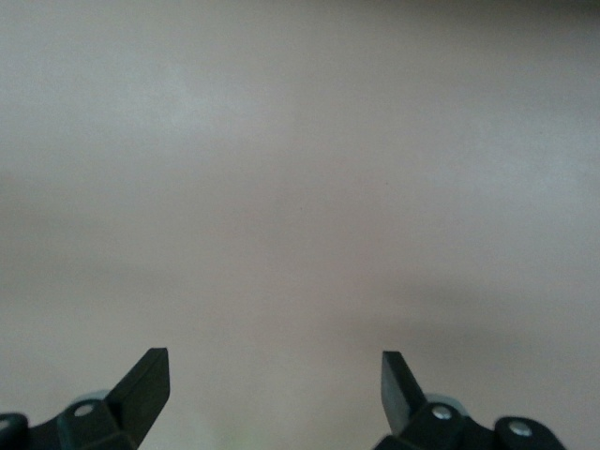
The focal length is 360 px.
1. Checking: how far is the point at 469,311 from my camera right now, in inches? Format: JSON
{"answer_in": 23.4}
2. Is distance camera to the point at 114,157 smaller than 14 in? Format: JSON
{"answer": false}
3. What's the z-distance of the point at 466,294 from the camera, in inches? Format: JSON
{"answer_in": 23.2}
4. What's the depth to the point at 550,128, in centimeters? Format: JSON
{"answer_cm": 54.6}
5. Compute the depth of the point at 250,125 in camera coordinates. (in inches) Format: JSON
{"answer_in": 22.4}
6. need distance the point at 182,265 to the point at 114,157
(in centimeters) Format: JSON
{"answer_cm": 20.7}
